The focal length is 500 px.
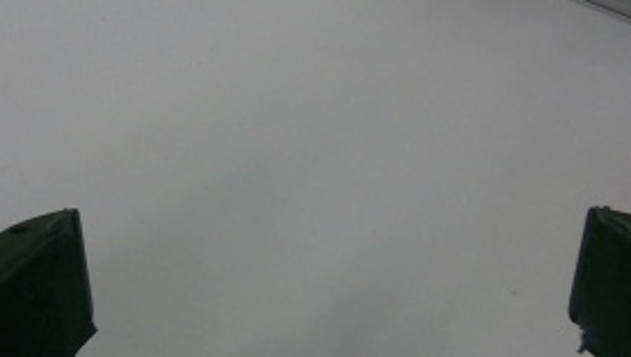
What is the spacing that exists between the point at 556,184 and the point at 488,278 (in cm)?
6.4

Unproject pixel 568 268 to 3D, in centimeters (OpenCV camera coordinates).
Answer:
(10.1, 3.6, 20.2)

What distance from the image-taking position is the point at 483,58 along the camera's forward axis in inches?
11.29

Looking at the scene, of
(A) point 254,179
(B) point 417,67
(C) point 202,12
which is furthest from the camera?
(C) point 202,12

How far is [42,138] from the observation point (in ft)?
0.76

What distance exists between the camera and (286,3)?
0.31 meters

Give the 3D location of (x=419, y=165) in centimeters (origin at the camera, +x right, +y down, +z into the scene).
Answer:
(4.8, -0.6, 23.3)

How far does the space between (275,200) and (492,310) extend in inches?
3.83

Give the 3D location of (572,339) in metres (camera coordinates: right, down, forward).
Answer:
(0.093, 0.059, 0.183)

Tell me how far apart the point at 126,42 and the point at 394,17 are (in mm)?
160

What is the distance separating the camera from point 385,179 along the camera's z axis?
0.744 feet

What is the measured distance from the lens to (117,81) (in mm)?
259

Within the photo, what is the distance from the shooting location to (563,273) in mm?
201

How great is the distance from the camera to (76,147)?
229 mm

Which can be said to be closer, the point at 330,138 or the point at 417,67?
the point at 330,138

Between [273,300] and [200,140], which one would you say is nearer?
[273,300]

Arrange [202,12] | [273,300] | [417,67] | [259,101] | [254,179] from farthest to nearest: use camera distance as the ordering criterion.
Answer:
[202,12]
[417,67]
[259,101]
[254,179]
[273,300]

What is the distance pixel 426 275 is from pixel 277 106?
11.3 cm

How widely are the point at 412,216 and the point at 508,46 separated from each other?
0.460ft

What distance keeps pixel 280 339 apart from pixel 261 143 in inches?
3.81

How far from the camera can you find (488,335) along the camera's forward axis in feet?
0.60

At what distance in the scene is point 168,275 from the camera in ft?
0.62
